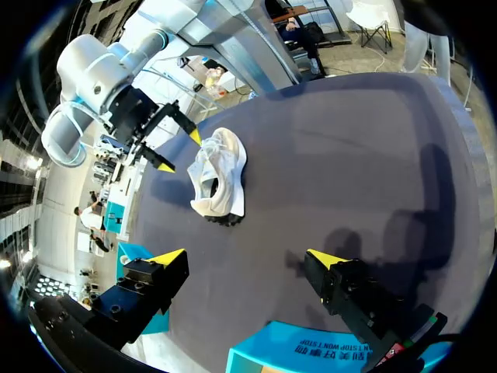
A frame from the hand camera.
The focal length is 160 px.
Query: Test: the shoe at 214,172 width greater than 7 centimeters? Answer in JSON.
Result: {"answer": true}
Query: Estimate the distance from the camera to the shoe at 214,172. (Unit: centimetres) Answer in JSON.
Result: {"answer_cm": 37.9}
